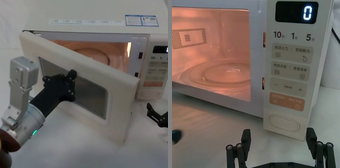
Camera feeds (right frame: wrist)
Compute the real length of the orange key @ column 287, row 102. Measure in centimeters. 5.8 cm
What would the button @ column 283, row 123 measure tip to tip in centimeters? 5.7 cm
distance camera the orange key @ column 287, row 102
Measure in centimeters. 22.8 cm
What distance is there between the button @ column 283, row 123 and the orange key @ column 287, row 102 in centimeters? 4.7 cm
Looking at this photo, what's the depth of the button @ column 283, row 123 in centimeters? 25.0 cm
